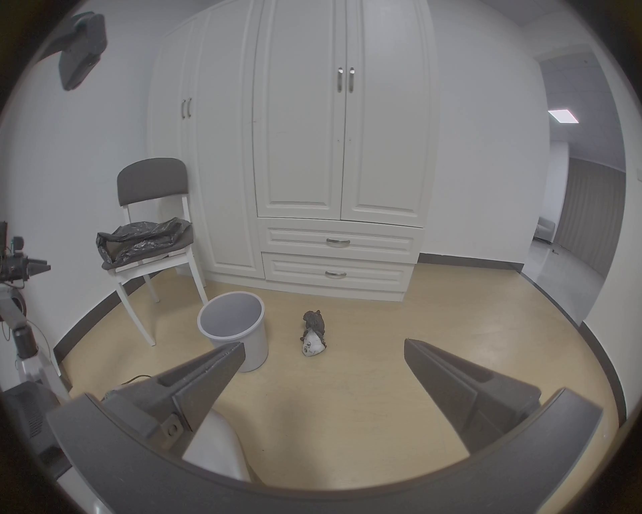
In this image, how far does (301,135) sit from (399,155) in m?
0.409

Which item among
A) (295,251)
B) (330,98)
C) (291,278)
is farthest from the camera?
(291,278)

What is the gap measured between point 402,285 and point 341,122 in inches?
32.48

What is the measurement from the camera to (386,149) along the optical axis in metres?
0.609

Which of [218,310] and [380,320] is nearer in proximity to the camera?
[218,310]

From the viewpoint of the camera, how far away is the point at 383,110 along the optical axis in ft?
1.764

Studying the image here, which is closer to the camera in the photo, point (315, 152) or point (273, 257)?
point (315, 152)

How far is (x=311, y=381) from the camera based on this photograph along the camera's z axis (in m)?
0.541

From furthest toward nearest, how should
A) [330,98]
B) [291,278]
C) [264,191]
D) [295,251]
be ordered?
[291,278] > [295,251] > [264,191] > [330,98]

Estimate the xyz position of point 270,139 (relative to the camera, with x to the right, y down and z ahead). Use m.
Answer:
(-0.220, -0.509, 0.640)

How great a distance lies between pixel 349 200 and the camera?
0.726m

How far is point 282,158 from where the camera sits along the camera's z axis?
0.674 meters

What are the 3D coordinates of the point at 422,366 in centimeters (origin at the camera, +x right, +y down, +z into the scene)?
(5.1, 5.4, 7.0)

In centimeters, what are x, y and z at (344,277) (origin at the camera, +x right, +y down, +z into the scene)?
(12.5, 10.4, 90.1)

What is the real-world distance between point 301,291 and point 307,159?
690 millimetres

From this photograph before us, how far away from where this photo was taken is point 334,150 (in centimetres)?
64.0

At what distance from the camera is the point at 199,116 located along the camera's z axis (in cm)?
59.5

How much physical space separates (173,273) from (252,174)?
1067 millimetres

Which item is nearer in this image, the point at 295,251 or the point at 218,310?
the point at 218,310

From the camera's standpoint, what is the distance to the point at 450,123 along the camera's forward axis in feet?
2.889

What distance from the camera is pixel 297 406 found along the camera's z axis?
45.4cm

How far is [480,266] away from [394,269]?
4.088 feet

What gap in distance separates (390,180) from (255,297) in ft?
2.328
